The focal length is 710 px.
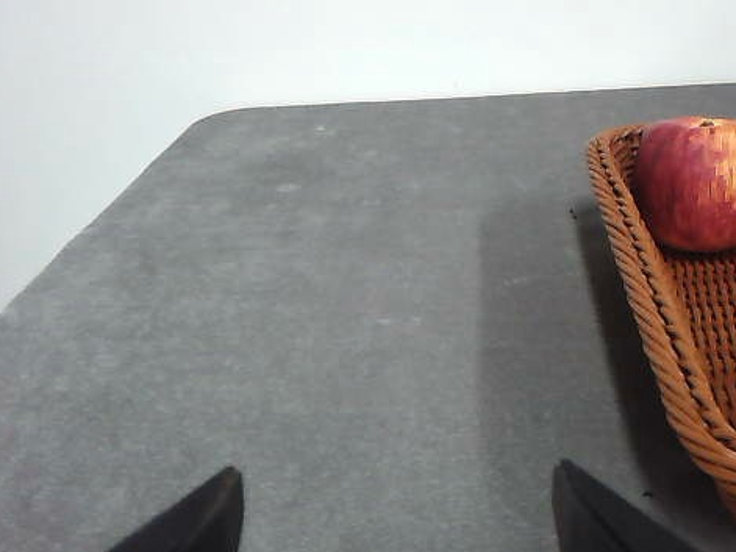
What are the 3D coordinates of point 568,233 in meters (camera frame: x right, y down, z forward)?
(0.126, -0.027, 0.444)

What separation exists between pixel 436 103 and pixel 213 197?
271 millimetres

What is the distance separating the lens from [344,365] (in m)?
0.346

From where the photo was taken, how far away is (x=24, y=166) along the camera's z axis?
2.588ft

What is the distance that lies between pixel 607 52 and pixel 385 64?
212mm

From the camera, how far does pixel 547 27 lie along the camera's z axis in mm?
676

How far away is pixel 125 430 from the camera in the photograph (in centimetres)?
31.9

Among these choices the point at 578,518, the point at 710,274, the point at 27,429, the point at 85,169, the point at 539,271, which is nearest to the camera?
the point at 578,518

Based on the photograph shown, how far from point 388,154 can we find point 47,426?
361 millimetres

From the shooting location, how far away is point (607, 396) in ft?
1.004

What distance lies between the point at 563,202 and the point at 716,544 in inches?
11.31

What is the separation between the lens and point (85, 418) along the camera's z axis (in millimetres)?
329

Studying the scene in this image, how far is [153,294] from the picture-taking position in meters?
0.425

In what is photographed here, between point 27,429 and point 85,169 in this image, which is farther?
point 85,169

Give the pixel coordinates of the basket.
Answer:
(702, 362)

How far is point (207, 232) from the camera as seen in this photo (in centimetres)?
49.4

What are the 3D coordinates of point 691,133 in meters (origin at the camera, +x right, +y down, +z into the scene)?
(0.164, -0.072, 0.359)

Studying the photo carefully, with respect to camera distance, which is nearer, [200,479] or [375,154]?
[200,479]
